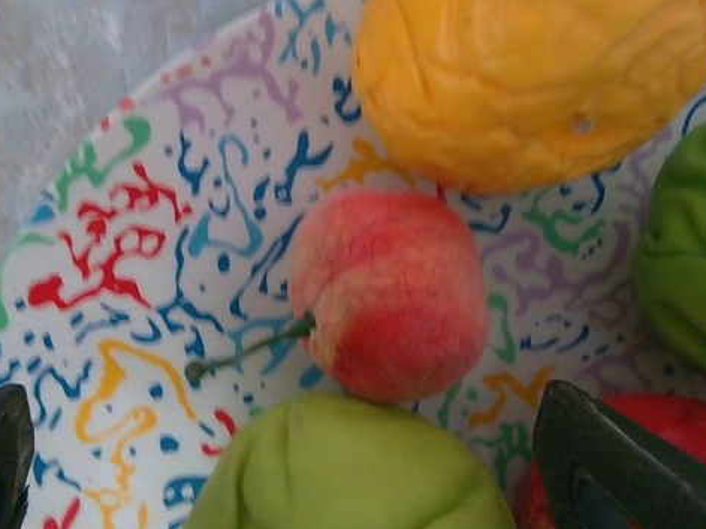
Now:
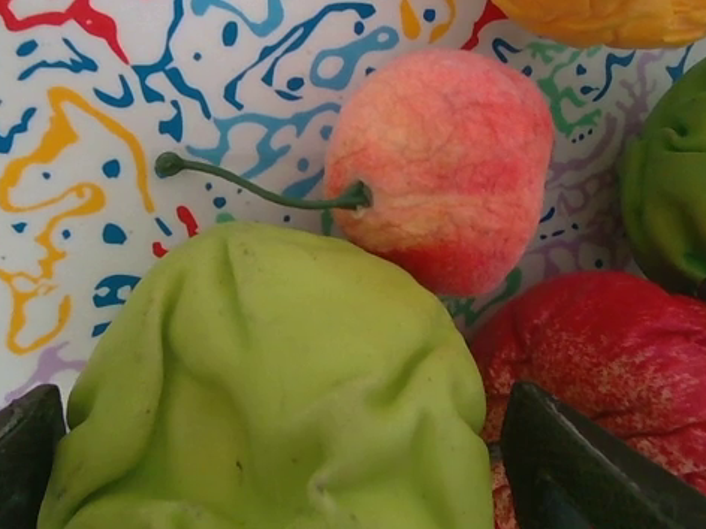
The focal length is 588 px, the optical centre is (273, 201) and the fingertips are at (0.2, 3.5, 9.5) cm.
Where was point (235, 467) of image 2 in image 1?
out of view
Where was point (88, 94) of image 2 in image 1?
[128, 339]
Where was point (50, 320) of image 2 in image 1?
[133, 525]
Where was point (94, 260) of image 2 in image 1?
[158, 469]
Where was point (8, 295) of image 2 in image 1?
[98, 509]
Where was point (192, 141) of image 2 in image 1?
[213, 354]
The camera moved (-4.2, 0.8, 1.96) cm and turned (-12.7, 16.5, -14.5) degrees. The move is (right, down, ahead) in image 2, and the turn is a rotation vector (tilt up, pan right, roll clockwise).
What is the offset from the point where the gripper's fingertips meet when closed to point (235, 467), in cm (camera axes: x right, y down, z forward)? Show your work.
In image 1: out of view, so can't triangulate
Depth ≈ 6.9 cm
Right of the camera = (x - centre x) × depth / focal length = (235 - 273) × 6.9 / 588 = -0.4 cm
Down from the camera = (y - centre y) × depth / focal length = (467 - 201) × 6.9 / 588 = 3.1 cm
Offset = (right, down, depth) - fingertips = (-0.4, 3.1, 6.9) - (0.2, 3.5, 9.5) = (-0.6, -0.4, -2.6) cm
Would closing now pinch that exact spot? maybe
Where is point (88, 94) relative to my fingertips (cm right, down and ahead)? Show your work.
In image 1: (128, 339)
Lens distortion: small
Corrected for the turn = (128, 339) rotated by (12.7, -16.5, 14.5) degrees = (-82, 148)
Parallax in x = -82 - 88 = -170 px
Pixels from centre = -82 - 273 = -355 px
Depth = (focal length × move right - pixels from centre × move ahead) / parallax = (588 × (-4.2) - (-355) × 1.96) / (-170) = (-2469.6 - (-695.8)) / (-170) = -1773.8 / (-170) = 10.4 cm
Right of the camera = (x - centre x) × depth / focal length = (88 - 273) × 10.4 / 588 = -3.3 cm
Down from the camera = (y - centre y) × depth / focal length = (94 - 201) × 10.4 / 588 = -1.9 cm
Offset = (right, down, depth) - fingertips = (-3.3, -1.9, 10.4) - (0.2, 3.5, 9.5) = (-3.5, -5.4, 0.9) cm
Would closing now pinch that exact spot? no
